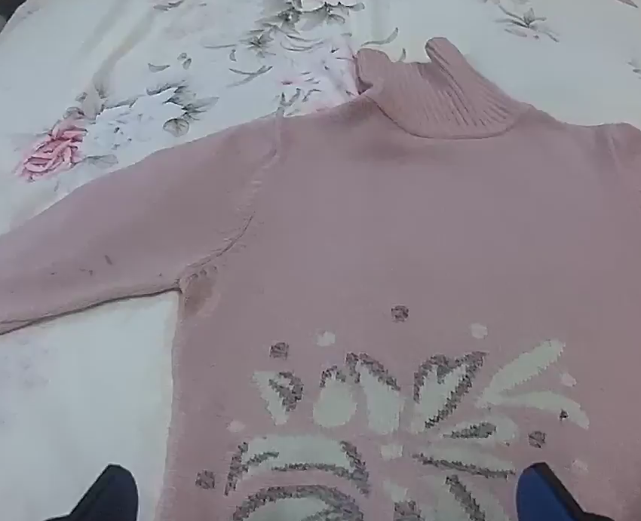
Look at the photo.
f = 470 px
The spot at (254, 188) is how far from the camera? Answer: It's about 39.0 centimeters away.
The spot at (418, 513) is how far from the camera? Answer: It's about 22.5 centimeters away.
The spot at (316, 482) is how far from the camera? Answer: It's about 24.4 centimeters away.
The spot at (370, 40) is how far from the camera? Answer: It's about 52.7 centimeters away.
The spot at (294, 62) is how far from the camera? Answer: It's about 50.9 centimeters away.
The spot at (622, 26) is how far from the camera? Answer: It's about 52.5 centimeters away.
